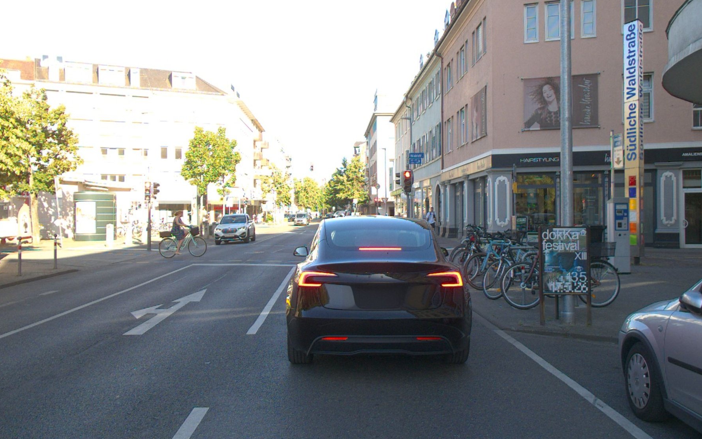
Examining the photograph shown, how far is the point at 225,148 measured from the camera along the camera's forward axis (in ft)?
175

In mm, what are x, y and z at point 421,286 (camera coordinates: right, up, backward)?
(645, -588, -5870)

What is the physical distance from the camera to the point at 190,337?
7.89m

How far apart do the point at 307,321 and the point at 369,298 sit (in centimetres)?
58

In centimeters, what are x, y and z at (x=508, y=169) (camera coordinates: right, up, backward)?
(671, 203, -2705)

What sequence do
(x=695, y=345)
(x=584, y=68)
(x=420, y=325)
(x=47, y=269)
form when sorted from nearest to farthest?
(x=695, y=345)
(x=420, y=325)
(x=47, y=269)
(x=584, y=68)

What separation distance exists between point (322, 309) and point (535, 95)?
23134 mm

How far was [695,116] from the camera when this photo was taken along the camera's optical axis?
81.7 feet

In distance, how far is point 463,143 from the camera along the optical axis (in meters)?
34.3

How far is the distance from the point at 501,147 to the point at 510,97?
205cm

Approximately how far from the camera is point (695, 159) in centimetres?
2475

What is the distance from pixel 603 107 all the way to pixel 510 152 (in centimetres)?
406

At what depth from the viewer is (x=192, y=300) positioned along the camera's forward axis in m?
11.3

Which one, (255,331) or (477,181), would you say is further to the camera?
(477,181)

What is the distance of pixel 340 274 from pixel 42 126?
32.0 meters

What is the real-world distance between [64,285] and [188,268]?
3.87m

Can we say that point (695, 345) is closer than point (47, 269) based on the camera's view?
Yes

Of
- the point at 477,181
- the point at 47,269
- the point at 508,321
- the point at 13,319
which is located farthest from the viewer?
the point at 477,181

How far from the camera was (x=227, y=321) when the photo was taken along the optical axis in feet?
29.6

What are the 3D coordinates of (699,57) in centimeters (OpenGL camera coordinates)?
(532, 236, -966)

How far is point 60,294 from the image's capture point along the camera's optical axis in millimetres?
13093

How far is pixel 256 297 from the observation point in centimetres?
1145

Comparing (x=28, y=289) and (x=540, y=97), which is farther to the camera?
(x=540, y=97)
